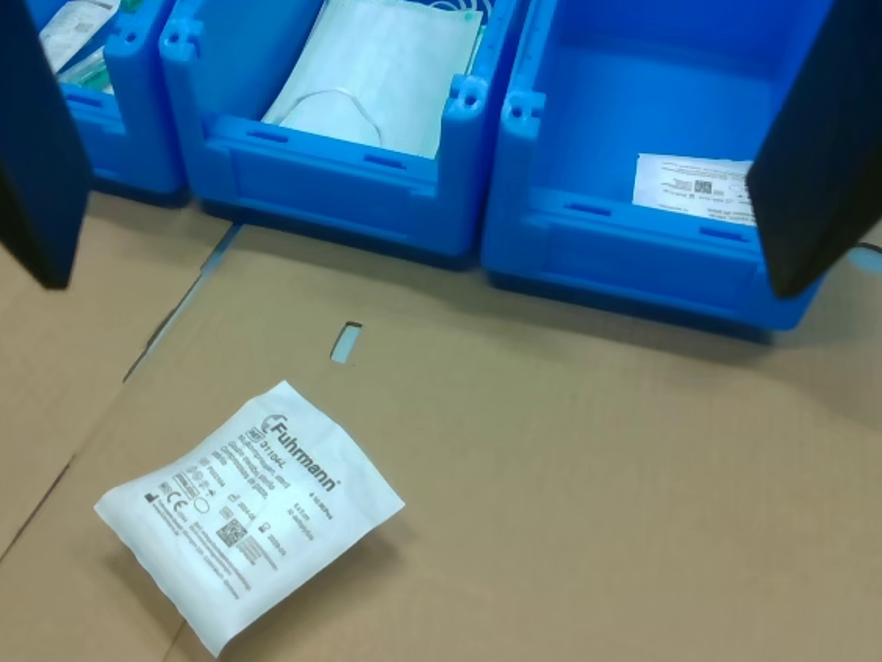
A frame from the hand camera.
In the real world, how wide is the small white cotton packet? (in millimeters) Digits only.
86

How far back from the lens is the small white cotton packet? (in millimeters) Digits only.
343

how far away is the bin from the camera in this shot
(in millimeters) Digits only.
434

